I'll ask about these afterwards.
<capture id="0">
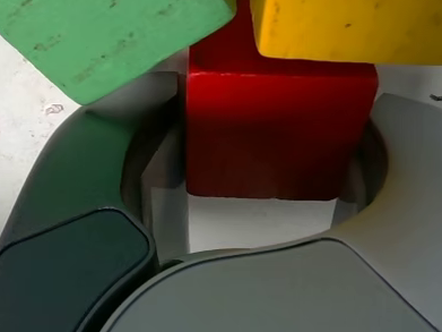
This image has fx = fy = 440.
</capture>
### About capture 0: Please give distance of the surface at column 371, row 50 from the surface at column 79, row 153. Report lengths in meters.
0.058 m

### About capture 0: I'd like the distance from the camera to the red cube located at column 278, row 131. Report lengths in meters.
0.098 m

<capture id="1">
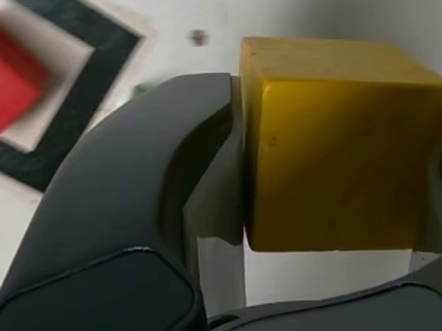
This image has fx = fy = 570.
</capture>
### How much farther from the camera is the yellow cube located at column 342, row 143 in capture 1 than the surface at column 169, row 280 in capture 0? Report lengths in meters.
0.041 m

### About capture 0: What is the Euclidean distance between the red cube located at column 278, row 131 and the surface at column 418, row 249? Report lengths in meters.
0.041 m

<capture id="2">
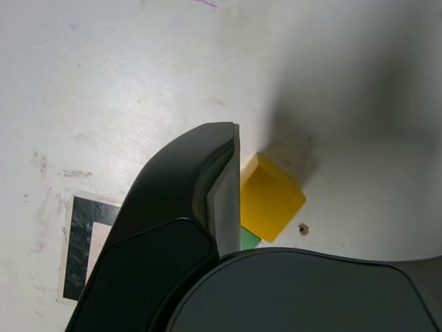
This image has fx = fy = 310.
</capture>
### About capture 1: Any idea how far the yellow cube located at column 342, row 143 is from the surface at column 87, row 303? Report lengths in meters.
0.054 m

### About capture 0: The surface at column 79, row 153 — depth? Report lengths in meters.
0.084 m

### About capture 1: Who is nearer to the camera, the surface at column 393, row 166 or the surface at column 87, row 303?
the surface at column 87, row 303

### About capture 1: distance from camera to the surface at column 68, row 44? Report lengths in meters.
0.272 m

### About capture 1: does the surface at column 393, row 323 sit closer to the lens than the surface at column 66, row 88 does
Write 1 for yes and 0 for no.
1

